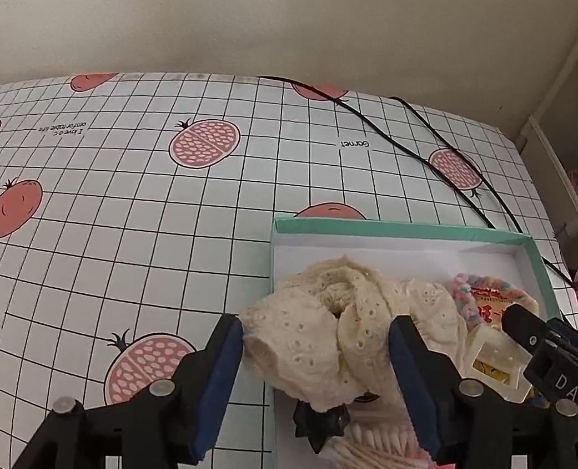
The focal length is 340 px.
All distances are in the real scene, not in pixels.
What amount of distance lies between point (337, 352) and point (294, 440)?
0.283 feet

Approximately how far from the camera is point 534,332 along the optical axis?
0.142 meters

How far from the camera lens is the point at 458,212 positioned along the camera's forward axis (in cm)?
29.3

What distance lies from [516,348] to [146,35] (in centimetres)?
53.7

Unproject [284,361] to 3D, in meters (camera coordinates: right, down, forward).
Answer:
(-0.002, 0.050, 0.129)

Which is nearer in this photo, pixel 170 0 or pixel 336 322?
pixel 336 322

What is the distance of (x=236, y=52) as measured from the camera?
421 mm

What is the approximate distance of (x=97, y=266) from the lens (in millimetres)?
224

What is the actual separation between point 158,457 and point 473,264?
0.902 ft

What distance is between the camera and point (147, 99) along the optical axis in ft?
1.103

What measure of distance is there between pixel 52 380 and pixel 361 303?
0.206 meters

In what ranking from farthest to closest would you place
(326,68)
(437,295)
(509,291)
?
(326,68) → (509,291) → (437,295)

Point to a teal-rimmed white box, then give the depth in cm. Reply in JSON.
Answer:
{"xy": [398, 228], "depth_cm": 24.1}

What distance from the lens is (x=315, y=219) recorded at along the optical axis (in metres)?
0.230

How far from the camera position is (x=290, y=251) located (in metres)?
0.245

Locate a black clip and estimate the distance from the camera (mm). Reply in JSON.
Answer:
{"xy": [320, 420], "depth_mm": 147}

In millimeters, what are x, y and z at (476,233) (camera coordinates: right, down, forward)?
(152, -1, 248)

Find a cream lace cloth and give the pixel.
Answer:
(331, 331)

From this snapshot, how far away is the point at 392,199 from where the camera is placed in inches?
11.50

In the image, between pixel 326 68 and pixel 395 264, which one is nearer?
pixel 395 264
